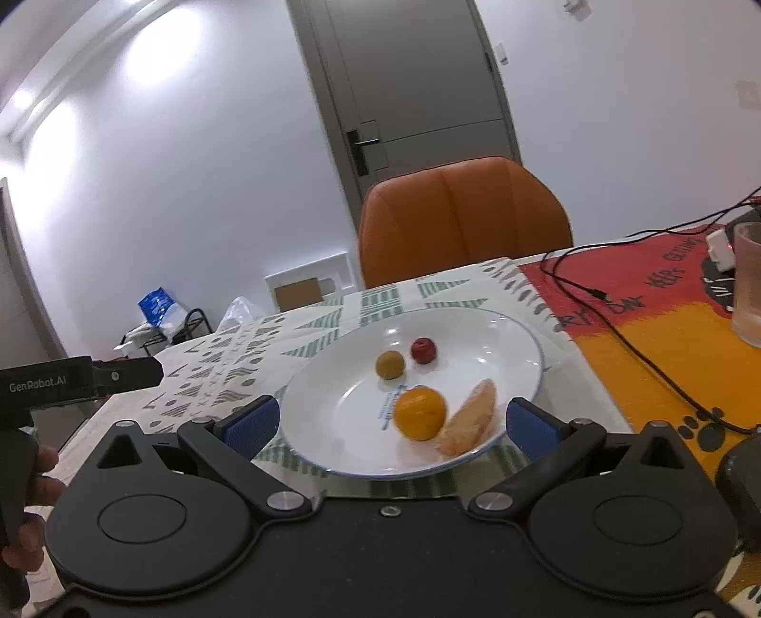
<question>Suppose the peeled orange segment doesn't move. Would the small red fruit located at 424,349 have to travel farther from the camera or closer to the camera to reach it?</question>
<answer>closer</answer>
<question>Looking at this image, is the olive-yellow fruit located at 389,365 too wide for a gripper whose fingers open to 0.052 meters? Yes or no?</question>
<answer>No.</answer>
<question>In this wrist-camera image, is the olive-yellow fruit located at 389,365 closer to the camera than the peeled orange segment or farther from it?</question>
<answer>farther</answer>
<question>what sideways direction should the white plate located at 499,333 move in to be centred in the image horizontally?</question>
<answer>left</answer>
